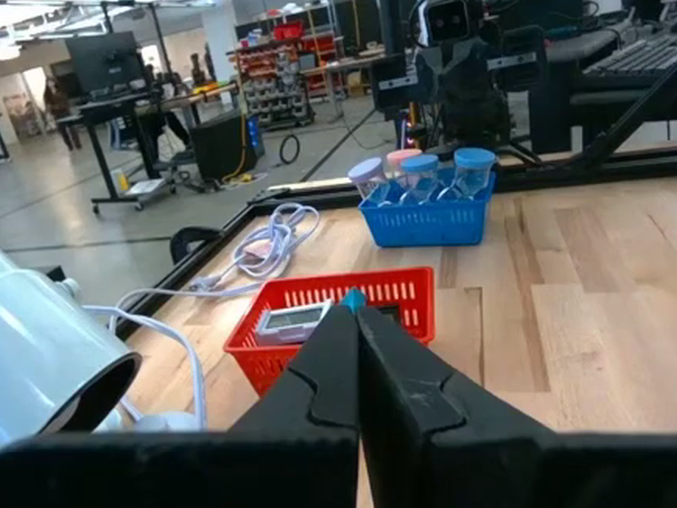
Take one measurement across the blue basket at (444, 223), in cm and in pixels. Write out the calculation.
Actual span: about 13.8 cm
Edge pixels: (372, 234), (487, 208)
Span in pixels = sqrt((487 - 372)^2 + (234 - 208)^2) = 118 px
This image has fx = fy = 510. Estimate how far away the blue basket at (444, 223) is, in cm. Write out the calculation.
Depth = focal length * actual span / span in pixels = 510 * 13.8 / 118 = 59.6 cm
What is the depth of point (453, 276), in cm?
52.7
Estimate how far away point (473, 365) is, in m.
0.39
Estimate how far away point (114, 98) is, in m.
3.79
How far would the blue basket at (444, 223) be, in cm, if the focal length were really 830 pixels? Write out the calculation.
Depth = focal length * actual span / span in pixels = 830 * 13.8 / 118 = 97.1 cm
